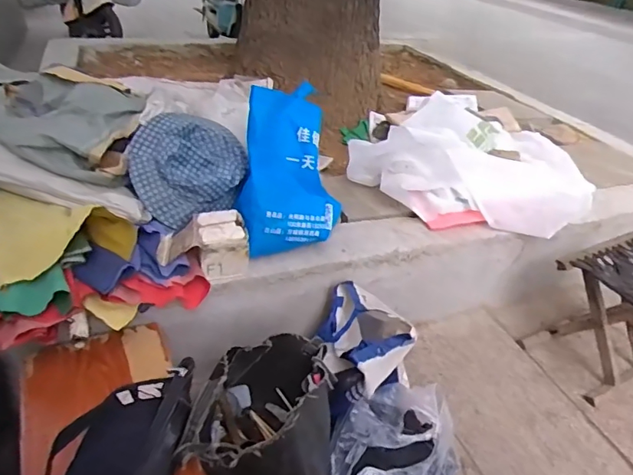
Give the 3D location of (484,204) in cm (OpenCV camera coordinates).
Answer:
(44.9, -8.7, 130.7)

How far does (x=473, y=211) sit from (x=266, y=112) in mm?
622

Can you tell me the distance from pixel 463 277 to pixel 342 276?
1.192ft

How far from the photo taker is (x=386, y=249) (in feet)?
4.031

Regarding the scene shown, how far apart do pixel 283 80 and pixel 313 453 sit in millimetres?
1490

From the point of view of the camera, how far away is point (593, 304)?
1.209m

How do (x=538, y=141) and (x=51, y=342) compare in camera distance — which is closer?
(x=51, y=342)

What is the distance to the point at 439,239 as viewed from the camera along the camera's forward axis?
127.7 centimetres

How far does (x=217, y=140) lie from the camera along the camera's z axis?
124.7cm

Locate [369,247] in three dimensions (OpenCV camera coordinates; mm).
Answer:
(133, 24, 1226)

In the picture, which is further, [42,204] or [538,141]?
[538,141]

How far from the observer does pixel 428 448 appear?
895mm

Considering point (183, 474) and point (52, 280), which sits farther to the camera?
point (52, 280)

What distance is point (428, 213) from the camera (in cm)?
133.9

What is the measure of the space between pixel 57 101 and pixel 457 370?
1.328m

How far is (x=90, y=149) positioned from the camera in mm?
1253

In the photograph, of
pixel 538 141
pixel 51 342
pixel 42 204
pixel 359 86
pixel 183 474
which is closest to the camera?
pixel 183 474

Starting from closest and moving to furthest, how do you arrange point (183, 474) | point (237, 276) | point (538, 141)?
1. point (183, 474)
2. point (237, 276)
3. point (538, 141)

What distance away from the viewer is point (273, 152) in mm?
1094

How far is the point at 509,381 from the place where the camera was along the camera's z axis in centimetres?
122.0

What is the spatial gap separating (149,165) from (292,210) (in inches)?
15.78

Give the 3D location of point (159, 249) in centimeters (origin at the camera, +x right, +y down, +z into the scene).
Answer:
(-37.7, 2.8, 117.2)

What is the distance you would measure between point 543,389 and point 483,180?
548 millimetres
